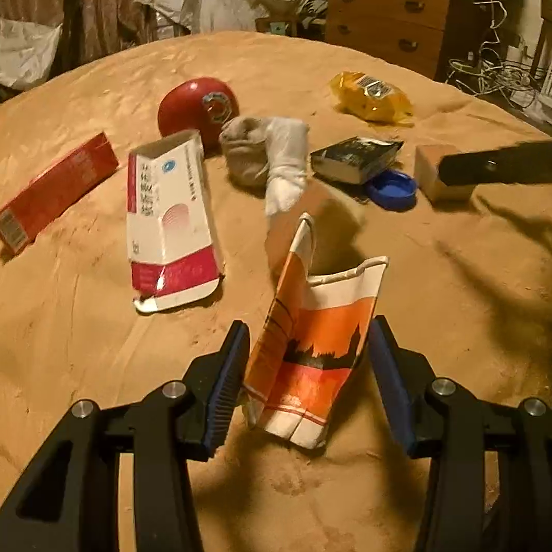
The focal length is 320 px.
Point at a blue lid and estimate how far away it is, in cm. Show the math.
Pixel: (393, 188)
Edges: (364, 188), (417, 192)
Size in pixels = √((417 - 364)² + (192 - 188)²) = 53 px
Actual size ≈ 4.0 cm
Depth = focal length × actual size / size in pixels = 320 × 4.0 / 53 = 24.2 cm
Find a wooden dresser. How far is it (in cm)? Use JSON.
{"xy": [389, 22], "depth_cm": 111.6}
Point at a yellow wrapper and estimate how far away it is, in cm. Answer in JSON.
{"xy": [370, 97], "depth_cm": 31.1}
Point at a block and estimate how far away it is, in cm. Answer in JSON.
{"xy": [432, 172], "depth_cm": 22.2}
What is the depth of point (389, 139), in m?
0.307
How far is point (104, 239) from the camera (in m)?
0.190
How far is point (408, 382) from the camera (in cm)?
7.8
